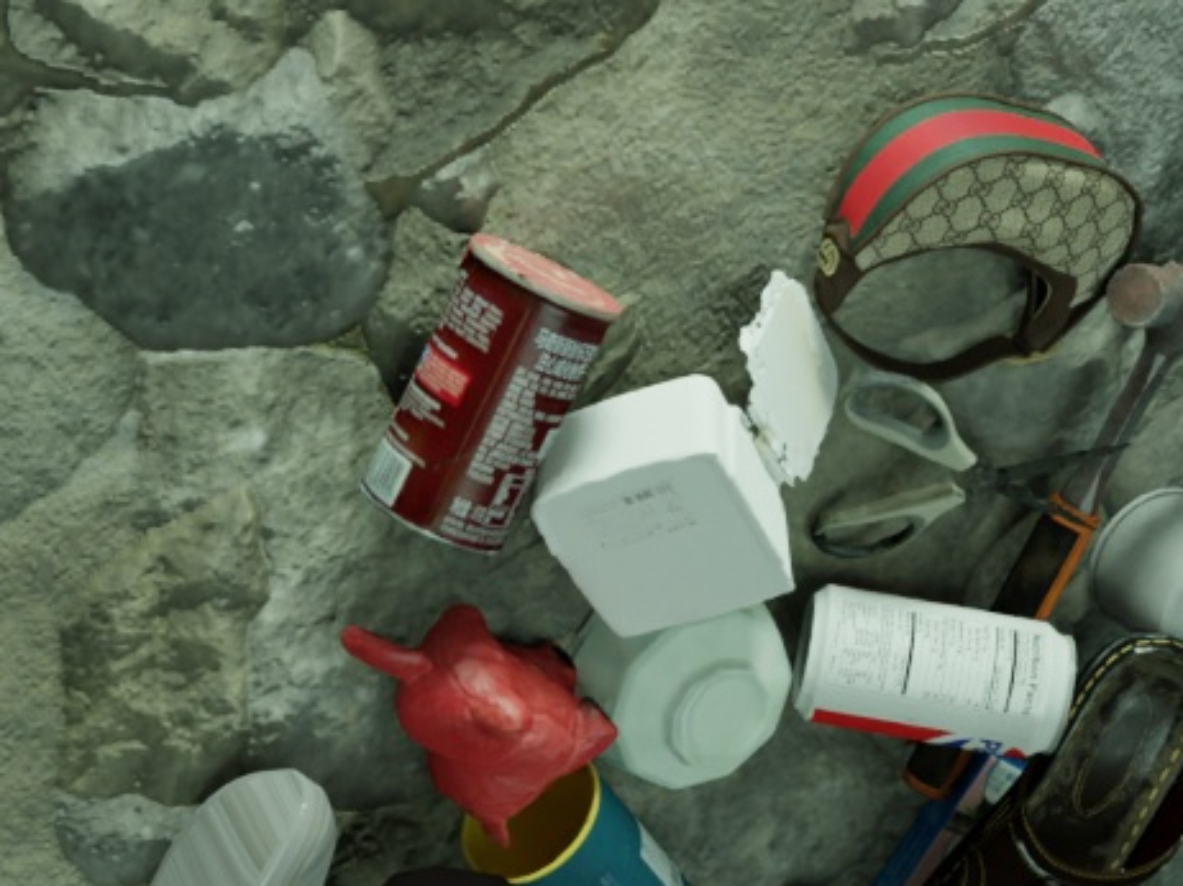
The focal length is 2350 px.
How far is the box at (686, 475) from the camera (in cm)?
108.9
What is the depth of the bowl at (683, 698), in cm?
115.8
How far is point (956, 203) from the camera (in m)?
1.089
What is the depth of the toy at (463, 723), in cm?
109.3
